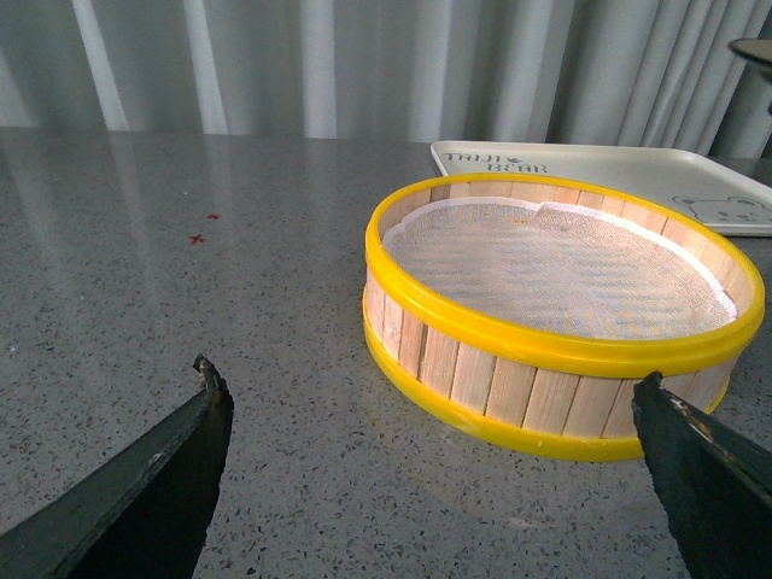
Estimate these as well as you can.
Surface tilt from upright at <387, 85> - 2 deg
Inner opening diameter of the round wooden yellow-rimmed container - 212 mm
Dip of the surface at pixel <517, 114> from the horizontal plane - 89 deg
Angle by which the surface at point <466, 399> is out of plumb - 1 deg
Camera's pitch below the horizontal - 31 deg
